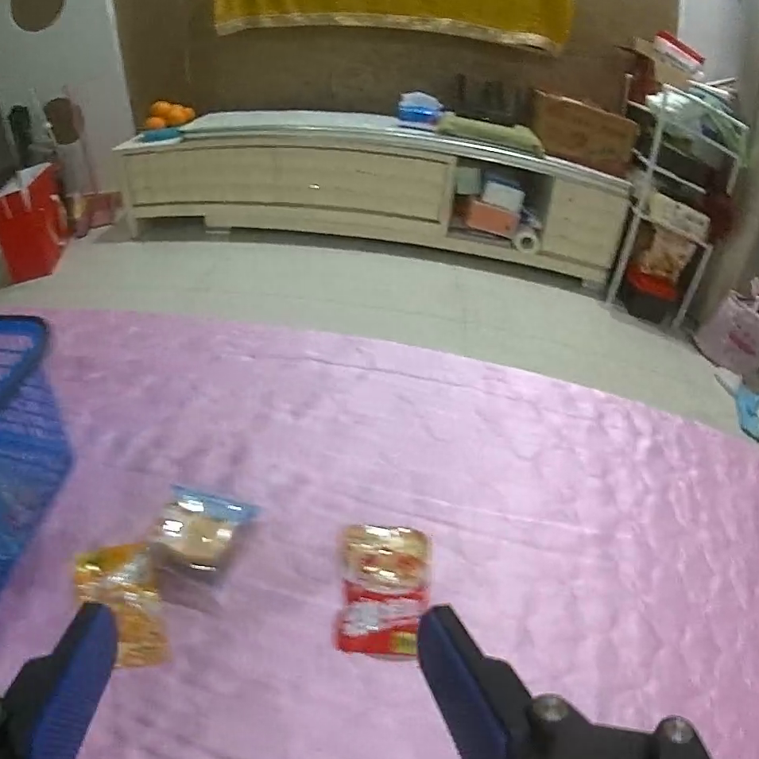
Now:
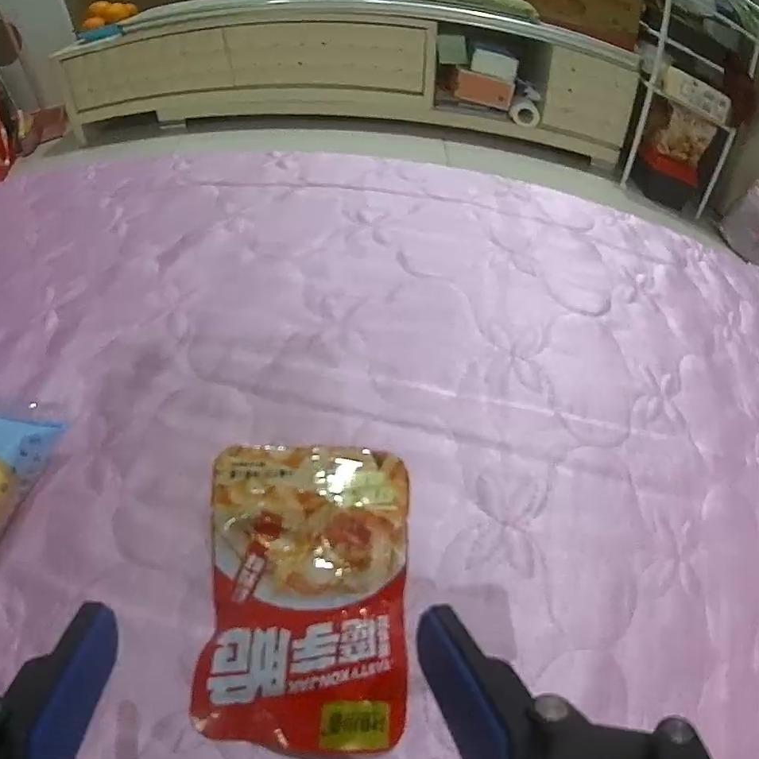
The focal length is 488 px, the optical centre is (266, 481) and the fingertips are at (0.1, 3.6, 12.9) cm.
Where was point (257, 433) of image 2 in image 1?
[358, 519]
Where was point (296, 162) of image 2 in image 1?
[366, 349]
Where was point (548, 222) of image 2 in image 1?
[521, 400]
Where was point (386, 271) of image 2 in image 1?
[422, 436]
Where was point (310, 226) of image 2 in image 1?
[378, 402]
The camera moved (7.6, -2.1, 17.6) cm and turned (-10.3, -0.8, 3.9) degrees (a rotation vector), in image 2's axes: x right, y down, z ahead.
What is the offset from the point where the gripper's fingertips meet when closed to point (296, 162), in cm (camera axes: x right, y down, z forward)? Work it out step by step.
Same point in image 1: (366, 349)
Lens distortion: too large to triangulate
Depth ≈ 25.3 cm
Right of the camera ≈ 1.8 cm
Down from the camera ≈ -19.7 cm
Offset = (right, down, depth) - fingertips = (1.8, -19.7, 25.3) - (0.1, 3.6, 12.9) = (1.7, -23.3, 12.4) cm
Would the fingertips close on that exact spot? no
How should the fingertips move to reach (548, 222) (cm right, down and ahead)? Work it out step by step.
Same point in image 1: (521, 400)
Lens distortion: too large to triangulate
Depth ≈ 21.0 cm
Right of the camera ≈ 15.8 cm
Down from the camera ≈ -14.5 cm
Offset = (right, down, depth) - fingertips = (15.8, -14.5, 21.0) - (0.1, 3.6, 12.9) = (15.7, -18.1, 8.1) cm
Would the fingertips close on that exact spot? no
